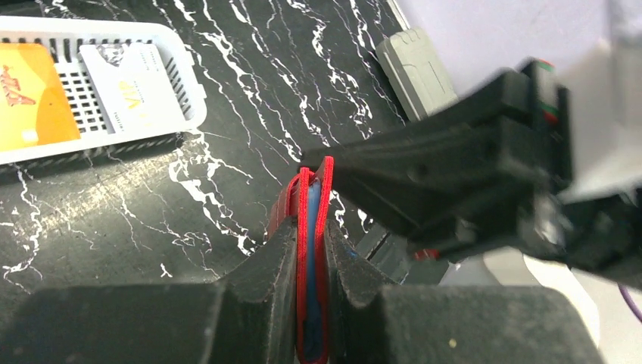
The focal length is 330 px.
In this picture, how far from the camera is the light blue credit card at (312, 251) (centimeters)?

It's roughly 12.2 cm from the lens.

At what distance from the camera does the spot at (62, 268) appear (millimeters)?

Around 263 mm.

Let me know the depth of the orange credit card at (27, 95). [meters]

Roughly 0.253 m from the viewpoint.

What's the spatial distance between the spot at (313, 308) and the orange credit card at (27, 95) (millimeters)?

Best guess: 288 mm.

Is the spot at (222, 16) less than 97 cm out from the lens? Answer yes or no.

yes

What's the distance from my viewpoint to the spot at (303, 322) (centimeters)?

Close to 11.2 cm.

